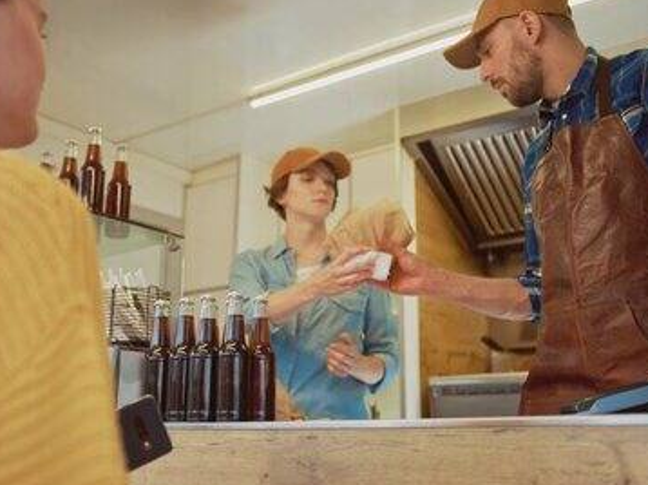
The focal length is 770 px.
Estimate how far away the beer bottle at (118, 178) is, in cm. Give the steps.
Edges: (121, 145), (117, 218)
True size ≈ 17.3 cm
Size in pixels = √((121 - 117)² + (218 - 145)²) = 73 px
Depth = focal length × true size / size in pixels = 770 × 17.3 / 73 = 182.5 cm
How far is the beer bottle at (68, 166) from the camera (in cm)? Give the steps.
Edges: (73, 140), (73, 189)
True size ≈ 10.9 cm
Size in pixels = 189 - 140 = 49 px
Depth = focal length × true size / size in pixels = 770 × 10.9 / 49 = 171.3 cm
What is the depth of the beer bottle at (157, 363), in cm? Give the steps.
Edges: (164, 299), (158, 408)
True size ≈ 22.0 cm
Size in pixels = √((164 - 158)² + (408 - 299)²) = 109 px
Depth = focal length × true size / size in pixels = 770 × 22.0 / 109 = 155.4 cm
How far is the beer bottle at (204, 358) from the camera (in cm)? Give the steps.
Edges: (205, 295), (200, 421)
True size ≈ 24.0 cm
Size in pixels = √((205 - 200)² + (421 - 295)²) = 126 px
Depth = focal length × true size / size in pixels = 770 × 24.0 / 126 = 146.7 cm
